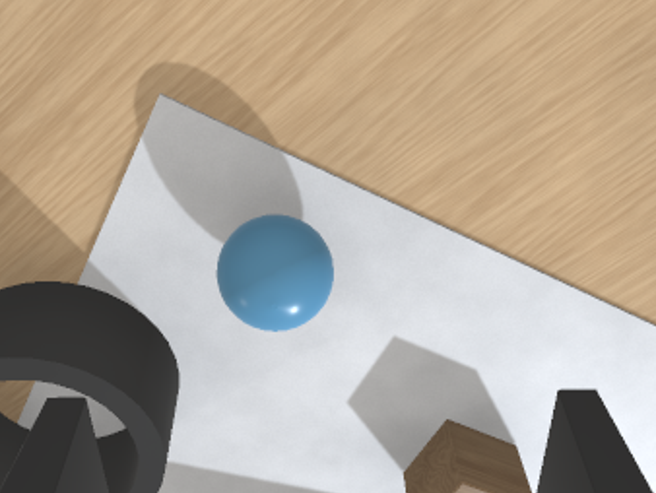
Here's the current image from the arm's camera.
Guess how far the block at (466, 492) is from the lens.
About 33.4 cm.
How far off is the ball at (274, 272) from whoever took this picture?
About 27.3 cm.
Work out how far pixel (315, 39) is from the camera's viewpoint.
About 27.5 cm.
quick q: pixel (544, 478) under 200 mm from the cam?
Yep.
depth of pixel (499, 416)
About 36.5 cm.
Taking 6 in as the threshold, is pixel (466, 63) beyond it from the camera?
Yep.
